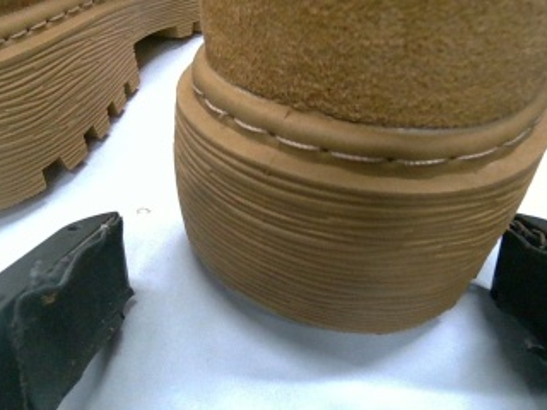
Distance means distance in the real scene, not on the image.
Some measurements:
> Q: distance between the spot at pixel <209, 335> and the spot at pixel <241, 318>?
0.9cm
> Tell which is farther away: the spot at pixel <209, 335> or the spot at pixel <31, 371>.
The spot at pixel <209, 335>, it's more distant.
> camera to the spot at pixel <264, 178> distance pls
Looks like 6.5cm.
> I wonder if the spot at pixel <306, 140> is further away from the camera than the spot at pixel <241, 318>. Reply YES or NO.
NO.
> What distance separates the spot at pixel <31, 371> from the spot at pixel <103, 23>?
I'd say 12.1cm.
